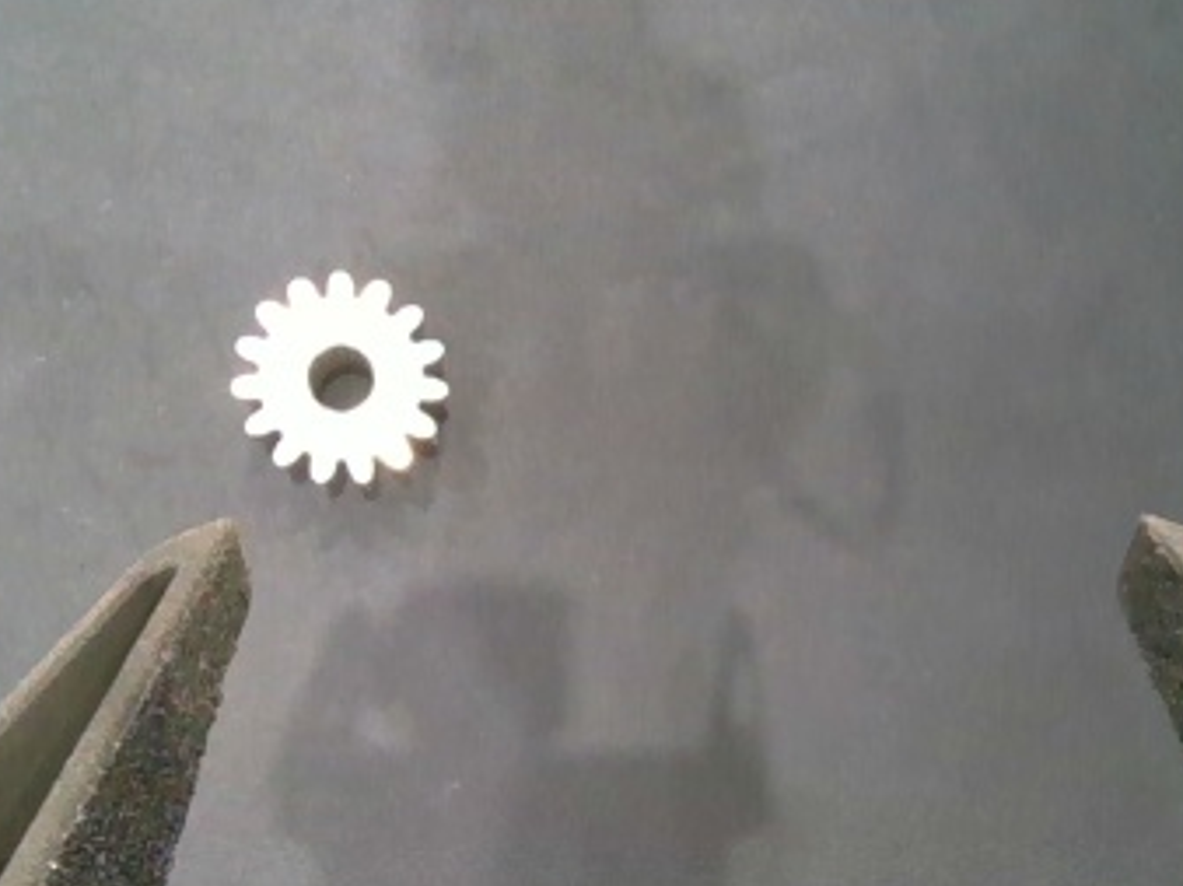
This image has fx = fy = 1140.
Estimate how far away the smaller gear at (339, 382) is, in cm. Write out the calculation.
Real size ~ 4.7 cm
Edges: (333, 475), (347, 276)
Size in the image = sqrt((347 - 333)**2 + (475 - 276)**2) = 199 px
Depth = focal length * real size / size in the image = 1140 * 4.7 / 199 = 26.9 cm
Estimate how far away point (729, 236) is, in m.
0.311
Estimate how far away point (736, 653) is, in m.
0.316
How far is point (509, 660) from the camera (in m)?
0.308
